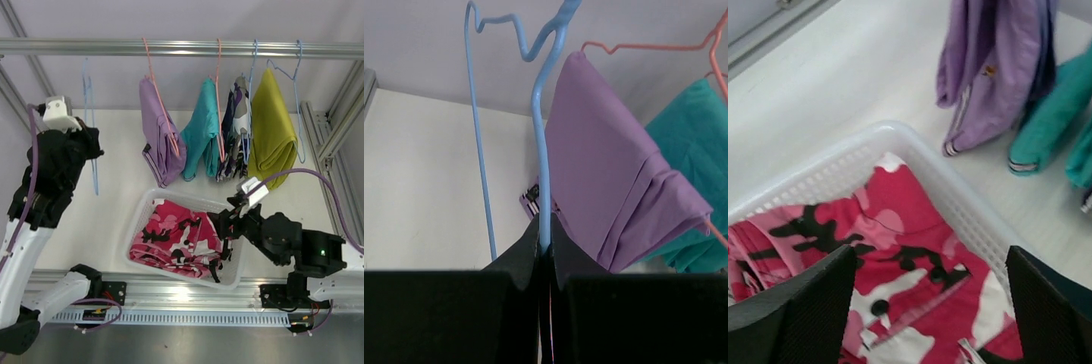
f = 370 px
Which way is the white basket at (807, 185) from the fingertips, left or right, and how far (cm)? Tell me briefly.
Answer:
Just about 14.0 cm to the left.
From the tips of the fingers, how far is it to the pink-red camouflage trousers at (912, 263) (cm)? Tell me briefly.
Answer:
About 26.3 cm from the pink-red camouflage trousers at (912, 263).
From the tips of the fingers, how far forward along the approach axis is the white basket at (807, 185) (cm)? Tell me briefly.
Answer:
19.8 cm.
